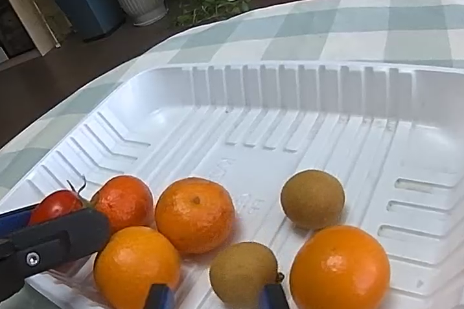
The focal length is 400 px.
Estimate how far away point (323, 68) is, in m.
0.232
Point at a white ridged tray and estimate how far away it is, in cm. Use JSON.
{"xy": [439, 148], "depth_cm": 18.9}
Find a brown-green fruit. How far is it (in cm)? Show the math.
Pixel: (244, 275)
Edges: (221, 300), (264, 245)
Span in the image = √((264 − 221)² + (300 − 245)²) = 70 px
Actual span ≈ 2.8 cm
Distance = focal length × actual span ÷ span in the image = 400 × 2.8 ÷ 70 = 16.0 cm
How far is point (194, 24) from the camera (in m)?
1.899
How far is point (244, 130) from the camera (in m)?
0.261
